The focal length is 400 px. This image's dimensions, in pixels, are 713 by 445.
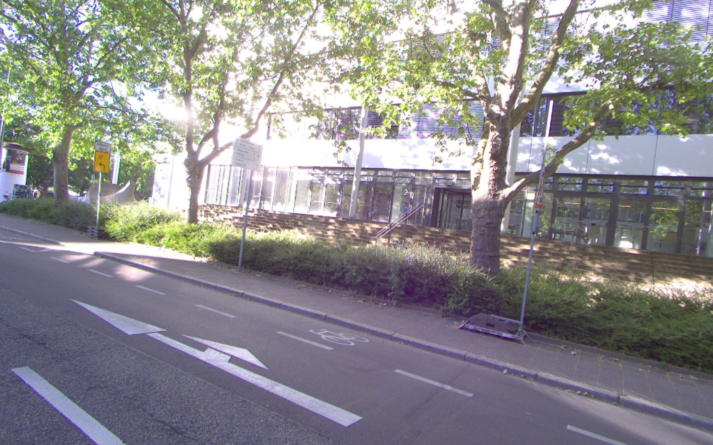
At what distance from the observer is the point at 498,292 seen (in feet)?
25.6

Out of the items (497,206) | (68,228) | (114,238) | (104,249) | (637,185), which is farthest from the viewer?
(637,185)

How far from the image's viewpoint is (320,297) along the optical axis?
9.11 meters

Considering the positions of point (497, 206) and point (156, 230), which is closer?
point (497, 206)

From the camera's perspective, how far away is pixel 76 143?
75.8 feet

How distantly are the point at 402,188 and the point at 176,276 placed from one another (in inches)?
655

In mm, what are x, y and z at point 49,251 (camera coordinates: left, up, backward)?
(8612, -794, -11428)

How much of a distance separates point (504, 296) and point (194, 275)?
735 centimetres

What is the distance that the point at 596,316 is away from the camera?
24.0 feet

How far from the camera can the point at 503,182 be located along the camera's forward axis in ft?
28.5

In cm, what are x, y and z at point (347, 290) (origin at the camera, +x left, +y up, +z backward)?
(21, -159, -976)

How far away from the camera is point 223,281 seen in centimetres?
973

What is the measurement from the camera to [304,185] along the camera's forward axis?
28652 mm

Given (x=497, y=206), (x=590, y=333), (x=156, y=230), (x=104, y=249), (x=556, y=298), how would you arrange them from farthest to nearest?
(x=156, y=230) > (x=104, y=249) > (x=497, y=206) > (x=556, y=298) > (x=590, y=333)

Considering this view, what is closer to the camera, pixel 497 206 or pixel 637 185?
pixel 497 206

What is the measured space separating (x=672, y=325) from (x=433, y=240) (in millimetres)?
10281

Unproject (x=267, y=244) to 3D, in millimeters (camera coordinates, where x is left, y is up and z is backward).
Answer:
(2567, -612, -11684)

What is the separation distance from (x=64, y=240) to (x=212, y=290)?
8.71m

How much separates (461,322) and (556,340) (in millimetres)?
1684

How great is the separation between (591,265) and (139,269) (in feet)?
45.2

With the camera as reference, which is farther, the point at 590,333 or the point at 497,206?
the point at 497,206

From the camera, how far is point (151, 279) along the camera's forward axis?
9210mm

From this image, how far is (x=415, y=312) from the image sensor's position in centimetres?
848
